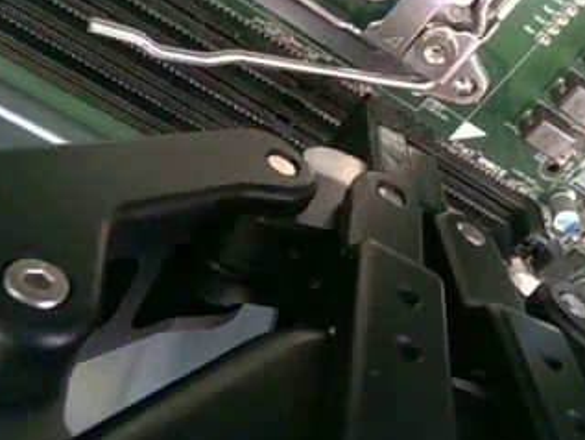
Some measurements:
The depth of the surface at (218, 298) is 11 cm.
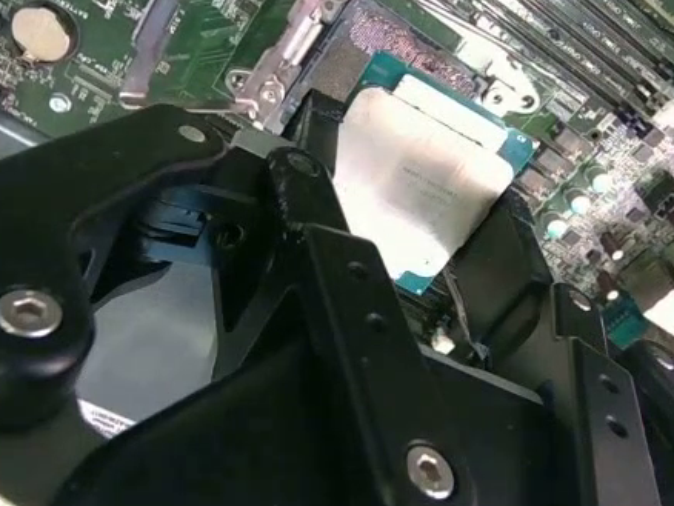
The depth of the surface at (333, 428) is 7 cm.
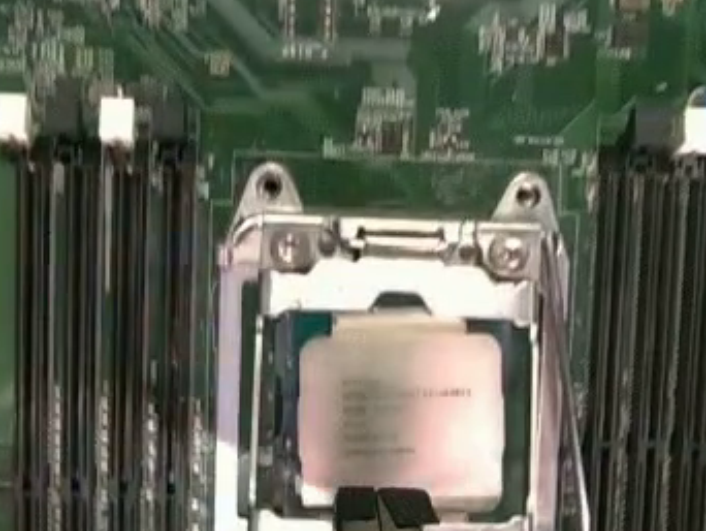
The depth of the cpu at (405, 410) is 18 cm.
